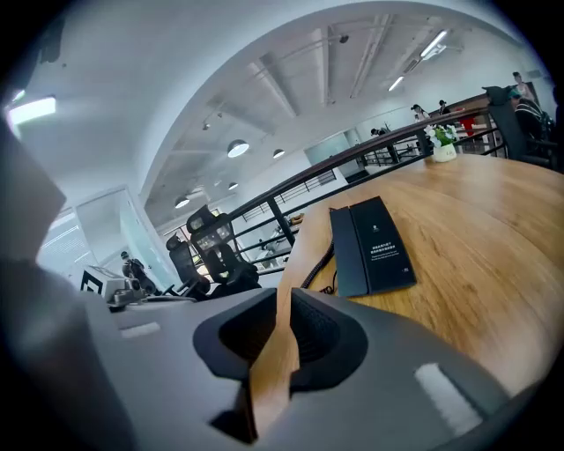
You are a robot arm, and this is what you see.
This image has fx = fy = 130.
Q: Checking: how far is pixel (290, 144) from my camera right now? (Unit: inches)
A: Around 231.1 inches
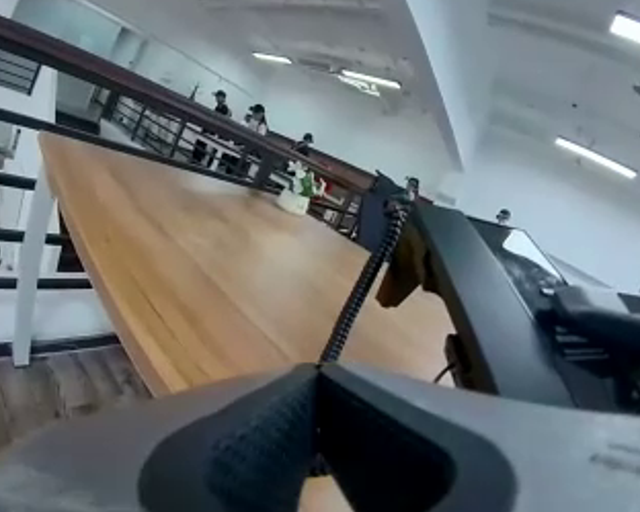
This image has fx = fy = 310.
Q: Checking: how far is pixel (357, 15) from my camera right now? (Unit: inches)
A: Around 150.9 inches
